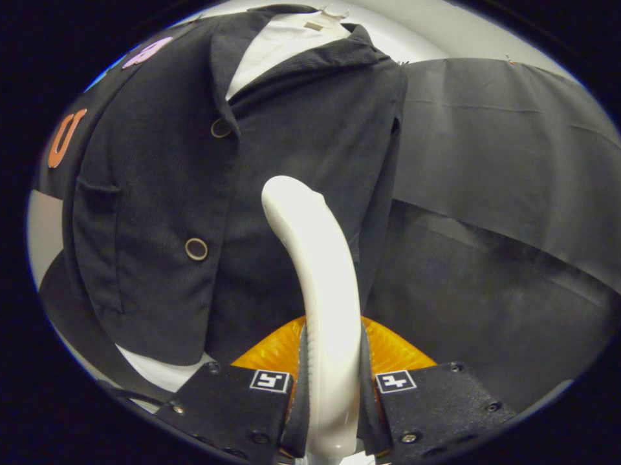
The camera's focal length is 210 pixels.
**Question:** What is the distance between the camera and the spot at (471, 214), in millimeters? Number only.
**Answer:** 315

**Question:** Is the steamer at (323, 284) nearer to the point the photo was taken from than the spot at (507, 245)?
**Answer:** yes

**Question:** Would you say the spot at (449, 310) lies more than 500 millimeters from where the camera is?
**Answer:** no

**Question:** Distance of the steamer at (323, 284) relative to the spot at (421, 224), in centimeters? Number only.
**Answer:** 38.5

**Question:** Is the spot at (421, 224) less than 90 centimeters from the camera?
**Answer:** yes

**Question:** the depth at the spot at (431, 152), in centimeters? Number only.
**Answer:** 40.4

